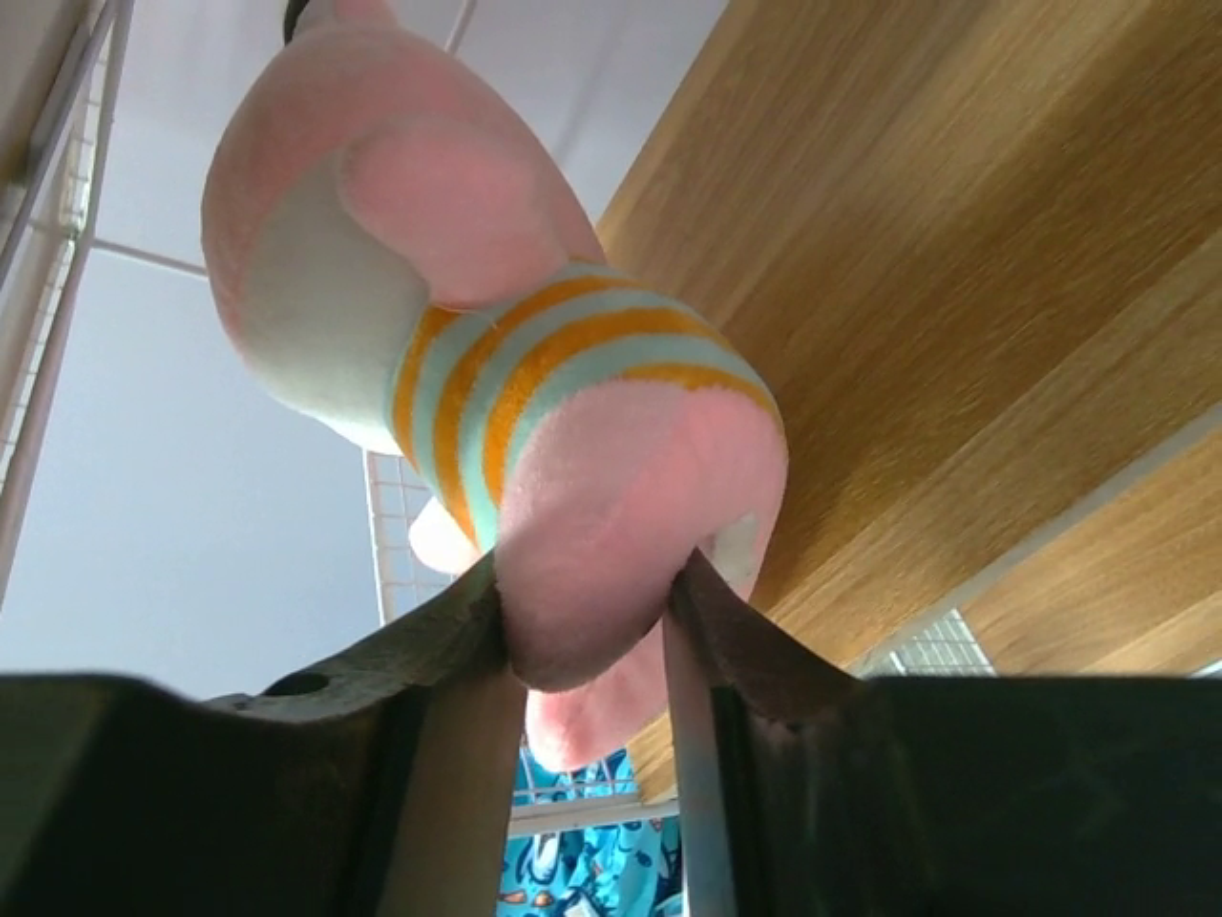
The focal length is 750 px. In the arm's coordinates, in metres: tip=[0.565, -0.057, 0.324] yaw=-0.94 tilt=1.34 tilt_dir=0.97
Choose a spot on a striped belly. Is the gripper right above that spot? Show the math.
Striped belly: pixel (485, 373)
Going straight down, the gripper lands at: (790, 570)
Offset right in the picture ≈ 0.007 m (as if seen from straight overhead; perspective puts the point's pixel left of the landing spot)
Offset up in the picture ≈ 0.027 m
Picture right, in the arm's axes = (cos(yaw), sin(yaw)) = (cos(-0.94), sin(-0.94)) = (0.590, -0.808)
Picture up, in the arm's axes = (-sin(yaw), cos(yaw)) = (0.808, 0.590)
Move = offset right * picture right + offset up * picture up = 0.007 * (0.590, -0.808) + 0.027 * (0.808, 0.590) = (0.026, 0.010) m
Target = tip + move = (0.565, -0.057) + (0.026, 0.010) = (0.591, -0.047) m
Length of the move = sqrt(0.026^2 + 0.010^2) = 0.028 m
Lined up (within 0.02 m)? 0.028 >= 0.02, so no
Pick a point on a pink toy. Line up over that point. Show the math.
Pink toy: pixel (417, 291)
Going straight down, the gripper lands at: (790, 570)
Offset right in the picture ≈ -0.004 m
Offset up in the picture ≈ 0.047 m
Picture right, in the arm's axes = (cos(yaw), sin(yaw)) = (cos(-0.94), sin(-0.94)) = (0.590, -0.808)
Picture up, in the arm's axes = (-sin(yaw), cos(yaw)) = (0.808, 0.590)
Move = offset right * picture right + offset up * picture up = -0.004 * (0.590, -0.808) + 0.047 * (0.808, 0.590) = (0.036, 0.031) m
Target = tip + move = (0.565, -0.057) + (0.036, 0.031) = (0.601, -0.026) m
Length of the move = sqrt(0.036^2 + 0.031^2) = 0.048 m
Lined up before moving (within 0.02 m)? 0.048 >= 0.02, so no
